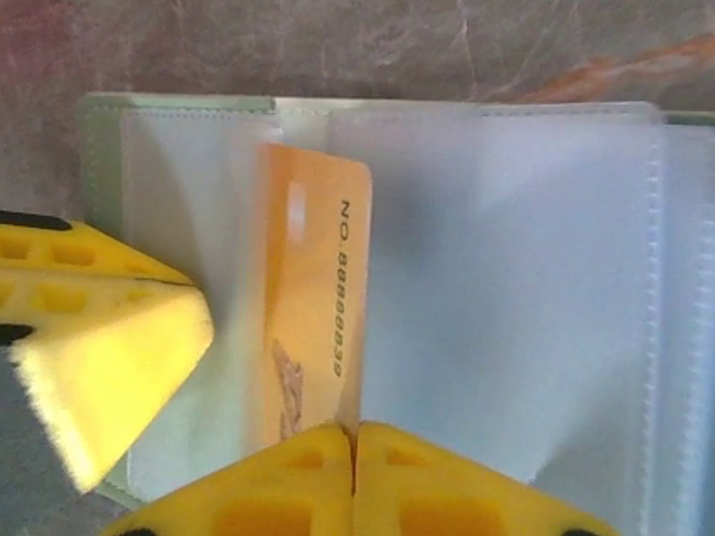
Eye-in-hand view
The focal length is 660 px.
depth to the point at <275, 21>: 5 in
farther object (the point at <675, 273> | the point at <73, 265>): the point at <73, 265>
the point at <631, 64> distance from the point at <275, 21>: 3 in
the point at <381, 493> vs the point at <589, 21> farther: the point at <589, 21>
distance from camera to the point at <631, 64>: 4 in
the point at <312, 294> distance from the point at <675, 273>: 2 in
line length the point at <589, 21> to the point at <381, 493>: 3 in
